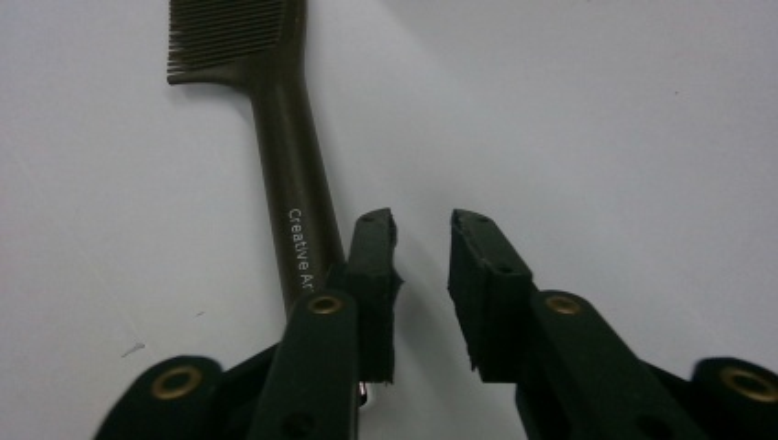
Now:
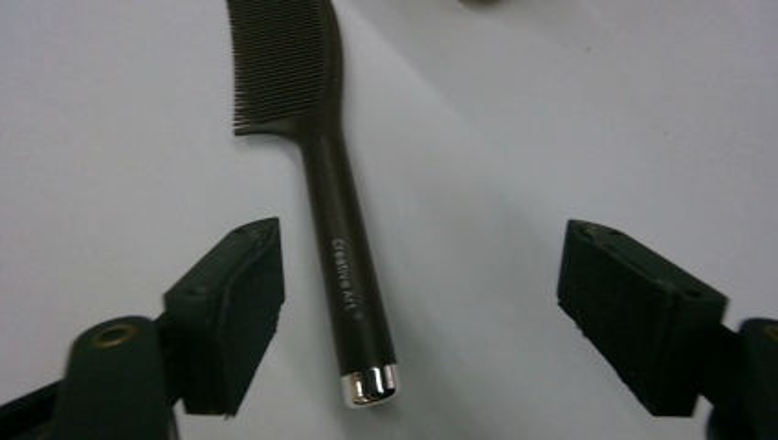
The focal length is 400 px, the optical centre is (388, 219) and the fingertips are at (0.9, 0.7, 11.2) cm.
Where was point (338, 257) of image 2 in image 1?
[295, 232]
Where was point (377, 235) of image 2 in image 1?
[346, 208]
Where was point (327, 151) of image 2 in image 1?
[284, 103]
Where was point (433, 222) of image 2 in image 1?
[414, 192]
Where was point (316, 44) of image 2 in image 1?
out of view
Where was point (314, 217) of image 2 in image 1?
[266, 183]
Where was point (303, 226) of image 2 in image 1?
[254, 195]
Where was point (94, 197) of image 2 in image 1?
out of view
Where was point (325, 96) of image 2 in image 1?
[283, 38]
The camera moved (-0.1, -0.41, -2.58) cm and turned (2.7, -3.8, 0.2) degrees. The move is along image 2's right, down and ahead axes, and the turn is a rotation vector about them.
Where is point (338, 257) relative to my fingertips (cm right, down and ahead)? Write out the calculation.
In image 1: (295, 232)
Lens distortion: small
Without the rotation = (295, 232) rotated by (-2.7, 3.8, -0.2) degrees = (322, 251)
Disparity in x = 322 - 338 = -16 px
Pixels from centre = 322 - 388 = -66 px
Depth = (focal length * move right - pixels from centre * move ahead) / disparity = (400 * (-0.1) - (-66) * (-2.58)) / (-16) = (-40 - 170.28) / (-16) = -210.28 / (-16) = 13.1 cm
Right of the camera = (x - centre x) * depth / focal length = (338 - 388) * 13.1 / 400 = -1.6 cm
Down from the camera = (y - centre y) * depth / focal length = (257 - 219) * 13.1 / 400 = 1.2 cm
Offset = (right, down, depth) - fingertips = (-1.6, 1.2, 13.1) - (0.9, 0.7, 11.2) = (-2.5, 0.5, 1.9) cm
Between the fingers? no
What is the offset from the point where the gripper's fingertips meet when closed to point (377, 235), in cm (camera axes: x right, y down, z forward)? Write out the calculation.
In image 1: (346, 208)
Lens distortion: small
Without the rotation = (346, 208) rotated by (-2.7, 3.8, -0.2) degrees = (373, 227)
Disparity in y = 227 - 235 = -8 px, too small to triangulate
Estimated depth: about 16.0 cm
Right of the camera = (x - centre x) * depth / focal length = (377 - 388) * 16.0 / 400 = -0.4 cm
Down from the camera = (y - centre y) * depth / focal length = (235 - 219) * 16.0 / 400 = 0.6 cm
Offset = (right, down, depth) - fingertips = (-0.4, 0.6, 16.0) - (0.9, 0.7, 11.2) = (-1.3, -0.1, 4.8) cm
Between the fingers? no
